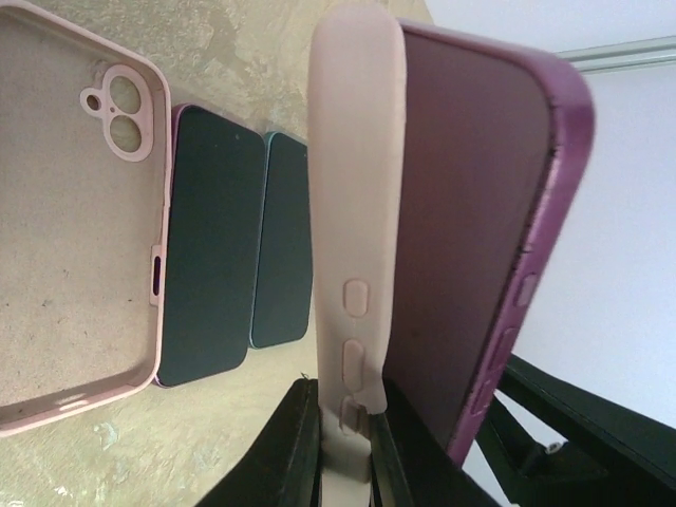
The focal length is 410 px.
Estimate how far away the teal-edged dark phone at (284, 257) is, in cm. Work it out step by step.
Actual size ≈ 14.5 cm
Opposite edges: (278, 344), (294, 140)
Apparent size = √((294 - 278)² + (344 - 140)²) = 205 px
Depth = focal length × actual size / apparent size = 410 × 14.5 / 205 = 29.0 cm
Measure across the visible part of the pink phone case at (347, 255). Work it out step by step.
Actual size ≈ 1.3 cm
Opposite edges: (313, 255), (395, 255)
Apparent size = 395 - 313 = 82 px
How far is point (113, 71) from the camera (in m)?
0.177
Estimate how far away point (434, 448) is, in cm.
6.2
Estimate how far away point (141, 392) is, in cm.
20.3
